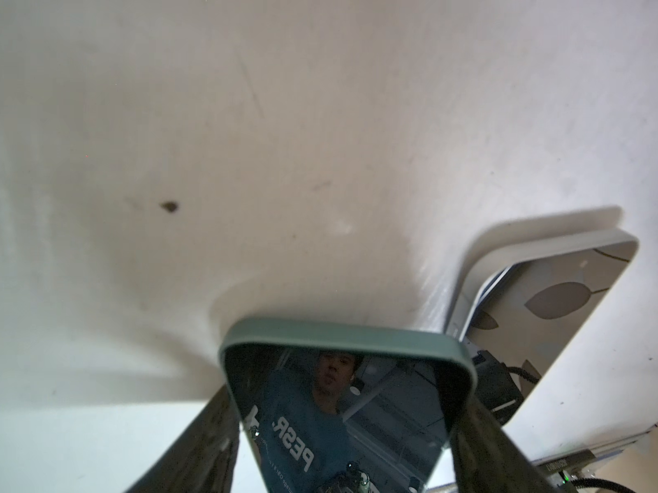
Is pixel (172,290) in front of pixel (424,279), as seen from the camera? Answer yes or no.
yes

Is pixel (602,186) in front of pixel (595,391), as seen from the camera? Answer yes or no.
yes

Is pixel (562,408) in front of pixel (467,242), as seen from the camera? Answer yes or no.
no

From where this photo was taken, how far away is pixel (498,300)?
about 9.5 cm

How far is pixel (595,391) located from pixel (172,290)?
about 32.0 cm

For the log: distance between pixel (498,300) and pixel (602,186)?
about 5.1 cm

